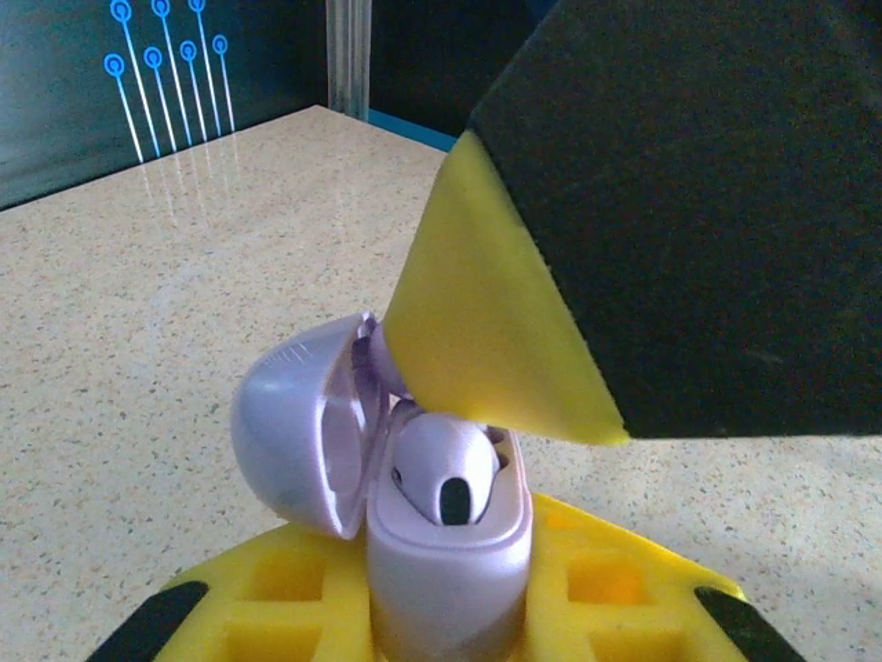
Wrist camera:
Question: Along the camera's left-right direction, which way would the lid have to move to get closer to the seated earbud near <445, 461>: left or right?
Answer: Right

Question: If a vertical line is drawn on the image halfway between the seated earbud near <445, 461> and the lid, is the seated earbud near <445, 461> to its right or left?
Answer: Right

